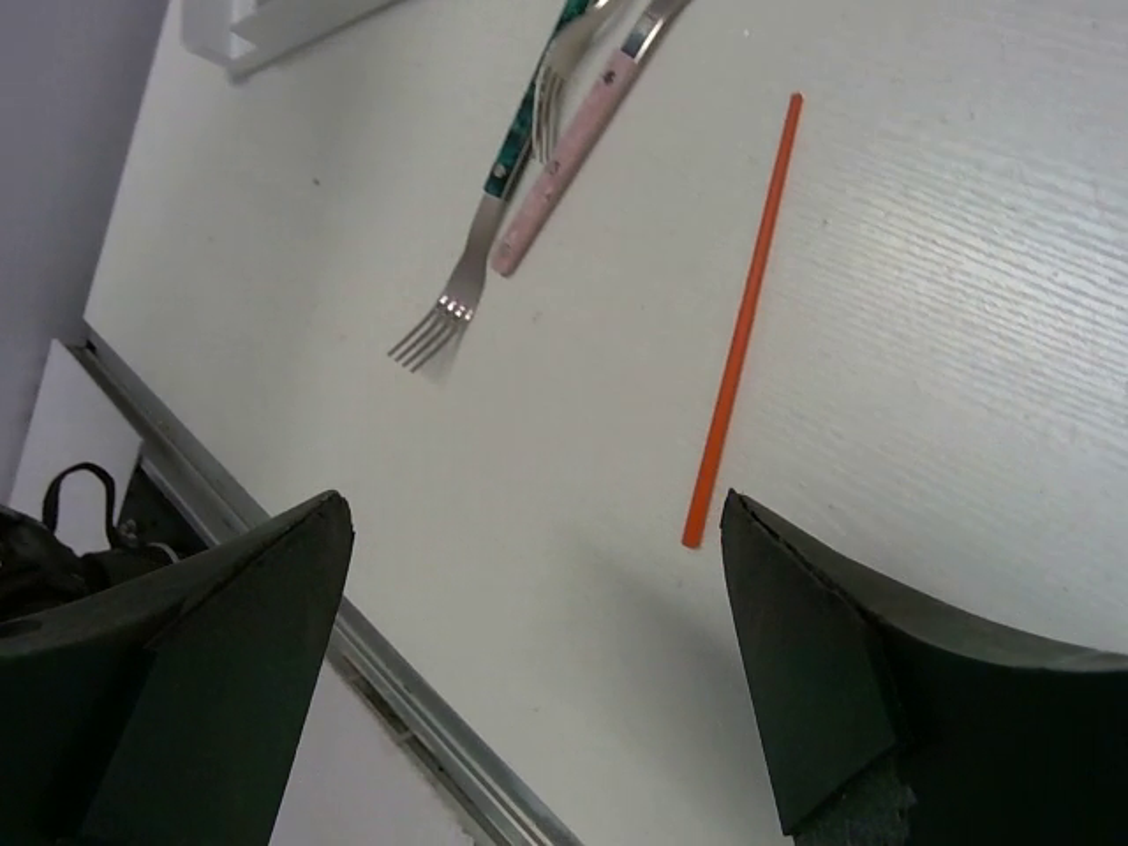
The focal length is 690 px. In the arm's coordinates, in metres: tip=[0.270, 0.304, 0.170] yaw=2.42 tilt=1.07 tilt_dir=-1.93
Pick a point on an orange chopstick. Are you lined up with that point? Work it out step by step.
Orange chopstick: pixel (727, 397)
Going straight down, the gripper lands at: (756, 498)
Offset right in the image ≈ -0.011 m
Offset up in the image ≈ 0.042 m
Image right, in the arm's axes = (cos(yaw), sin(yaw)) = (cos(2.42), sin(2.42)) = (-0.751, 0.661)
Image up, in the arm's axes = (-sin(yaw), cos(yaw)) = (-0.661, -0.751)
Move = offset right * image right + offset up * image up = -0.011 * (-0.751, 0.661) + 0.042 * (-0.661, -0.751) = (-0.020, -0.039) m
New position = tip + move = (0.270, 0.304) + (-0.020, -0.039) = (0.250, 0.265) m
Distance to move = sqrt((-0.020)^2 + (-0.039)^2) = 0.044 m
Lined up (within 0.02 m)? 0.044 >= 0.02, so no
